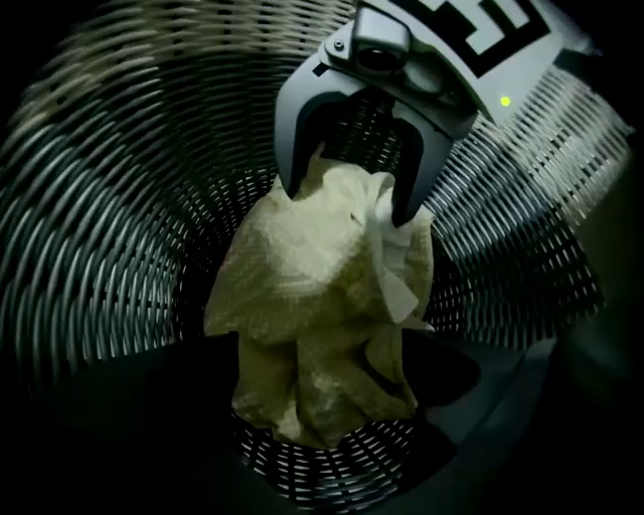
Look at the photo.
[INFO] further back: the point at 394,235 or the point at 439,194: point at 439,194
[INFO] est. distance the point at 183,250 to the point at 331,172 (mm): 182
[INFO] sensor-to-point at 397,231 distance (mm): 147
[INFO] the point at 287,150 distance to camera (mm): 108
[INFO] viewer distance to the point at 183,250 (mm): 126
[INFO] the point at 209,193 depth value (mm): 142
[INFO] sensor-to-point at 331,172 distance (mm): 156
